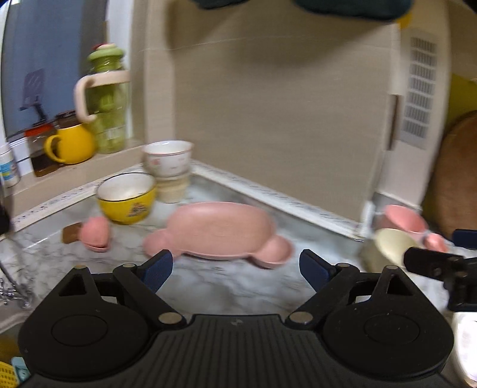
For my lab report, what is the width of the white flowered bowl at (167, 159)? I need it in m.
Roughly 0.100m.
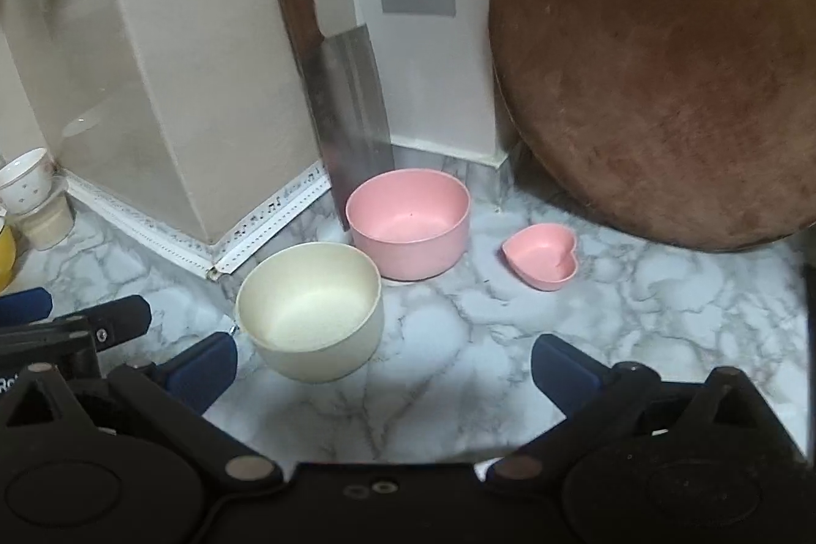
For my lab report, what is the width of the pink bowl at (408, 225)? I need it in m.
Roughly 0.111m.
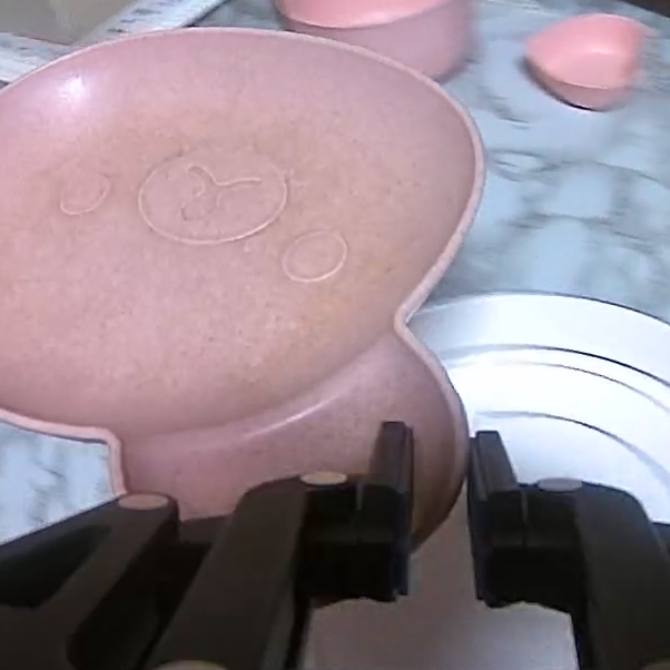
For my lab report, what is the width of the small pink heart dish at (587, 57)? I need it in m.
Roughly 0.066m.
